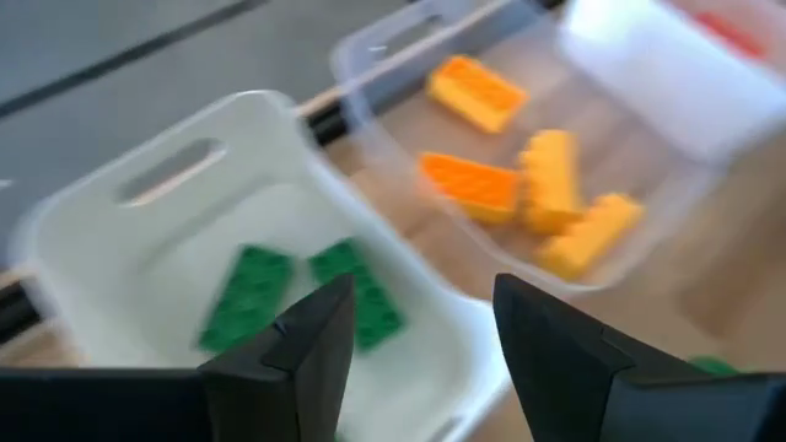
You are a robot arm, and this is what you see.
**Question:** If the orange block at <574, 249> is tapped gently on its left side as the camera sees it, so it shifts a bit, are the green block at <260, 274> and the orange block at <574, 249> further apart or closer together afterwards?
**Answer:** further apart

**Question:** If the aim is to nudge the green block at <260, 274> so it ends up further from the orange block at <574, 249>, should the gripper contact the green block at <260, 274> on its right or left side from the camera's perspective?
**Answer:** right

